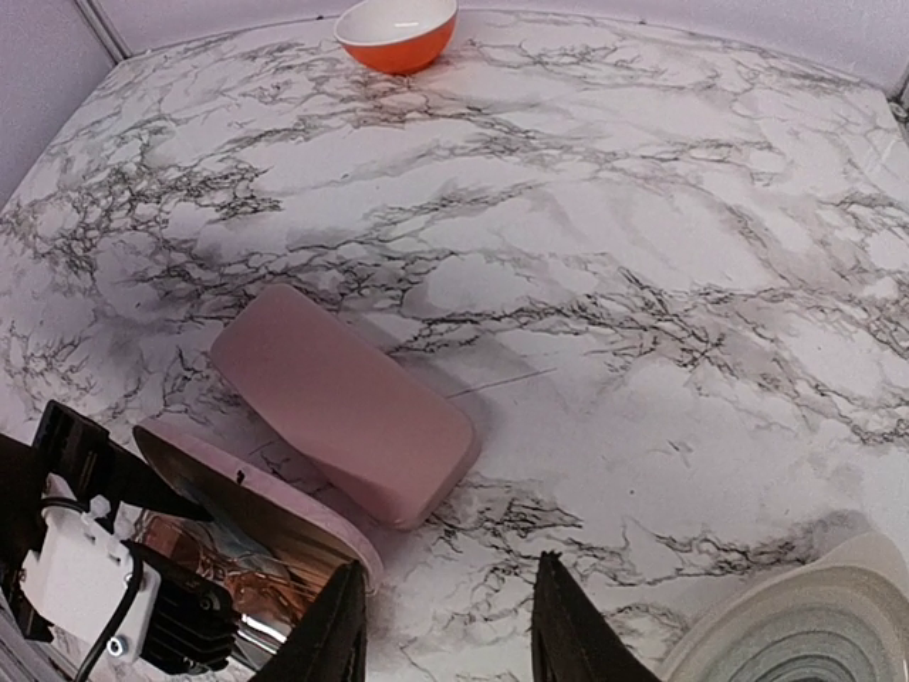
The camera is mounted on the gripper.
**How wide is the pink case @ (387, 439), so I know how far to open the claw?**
6.5 centimetres

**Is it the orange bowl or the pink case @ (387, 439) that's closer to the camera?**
the pink case

